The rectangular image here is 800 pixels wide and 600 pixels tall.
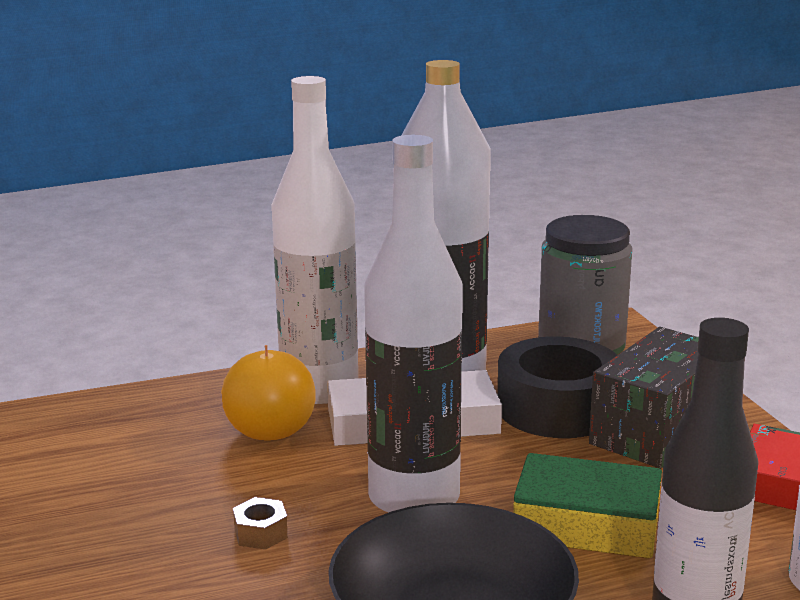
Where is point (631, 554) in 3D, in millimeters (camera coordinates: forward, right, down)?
(960, 176, 193)

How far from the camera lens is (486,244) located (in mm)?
1174

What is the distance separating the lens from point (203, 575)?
94.5cm

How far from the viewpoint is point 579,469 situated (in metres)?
1.00

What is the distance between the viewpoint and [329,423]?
3.808ft

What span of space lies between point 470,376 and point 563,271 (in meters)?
0.15

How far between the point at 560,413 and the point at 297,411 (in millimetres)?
233

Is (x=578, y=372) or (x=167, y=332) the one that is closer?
(x=578, y=372)

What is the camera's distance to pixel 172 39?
13.147 feet

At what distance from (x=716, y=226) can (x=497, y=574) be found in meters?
2.84

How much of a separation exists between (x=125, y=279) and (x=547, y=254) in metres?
2.21

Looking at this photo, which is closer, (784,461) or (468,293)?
(784,461)

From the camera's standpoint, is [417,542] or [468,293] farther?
[468,293]

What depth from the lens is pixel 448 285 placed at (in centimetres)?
95.5

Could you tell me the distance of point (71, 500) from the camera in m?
1.04

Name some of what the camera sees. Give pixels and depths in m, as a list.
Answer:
- box (643, 395): 1.068 m

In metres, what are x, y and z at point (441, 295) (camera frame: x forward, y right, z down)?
(0.949, 0.031, -0.003)

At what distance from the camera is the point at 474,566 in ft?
3.10
